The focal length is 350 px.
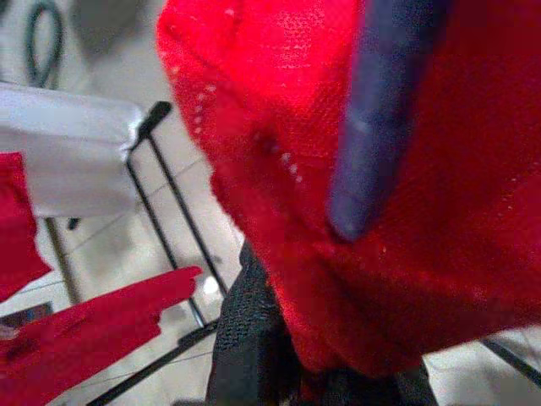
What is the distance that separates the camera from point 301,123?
0.181ft

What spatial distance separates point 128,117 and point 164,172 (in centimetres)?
18.1

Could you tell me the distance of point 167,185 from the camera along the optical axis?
1.006 m

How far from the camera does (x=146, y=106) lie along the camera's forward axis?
1.013 meters

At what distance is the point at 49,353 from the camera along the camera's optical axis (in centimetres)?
58.3

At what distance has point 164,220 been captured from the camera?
3.376ft

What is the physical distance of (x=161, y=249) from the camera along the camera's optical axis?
1053mm

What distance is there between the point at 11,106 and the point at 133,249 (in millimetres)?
538

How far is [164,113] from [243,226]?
1.006 meters

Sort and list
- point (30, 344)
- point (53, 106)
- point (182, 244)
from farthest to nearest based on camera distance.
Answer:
1. point (182, 244)
2. point (53, 106)
3. point (30, 344)

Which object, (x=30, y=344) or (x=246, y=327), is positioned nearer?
(x=246, y=327)

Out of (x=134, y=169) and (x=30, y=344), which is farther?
(x=134, y=169)

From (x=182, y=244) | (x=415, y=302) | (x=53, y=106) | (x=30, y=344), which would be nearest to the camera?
(x=415, y=302)

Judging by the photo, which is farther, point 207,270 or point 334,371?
point 207,270

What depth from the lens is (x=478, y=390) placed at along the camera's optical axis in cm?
69.1

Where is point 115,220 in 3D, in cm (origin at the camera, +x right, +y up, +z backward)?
(-53.4, -5.1, -113.9)

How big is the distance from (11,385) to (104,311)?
0.169 meters

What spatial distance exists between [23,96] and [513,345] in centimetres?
113.2

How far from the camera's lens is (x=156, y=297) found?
75.3 cm

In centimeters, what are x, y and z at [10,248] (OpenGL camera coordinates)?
(-52.2, -8.5, -66.9)

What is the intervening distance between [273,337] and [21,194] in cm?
79.2

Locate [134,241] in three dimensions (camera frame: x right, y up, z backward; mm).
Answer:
(-456, -119, -1109)

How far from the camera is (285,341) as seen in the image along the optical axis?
61 millimetres
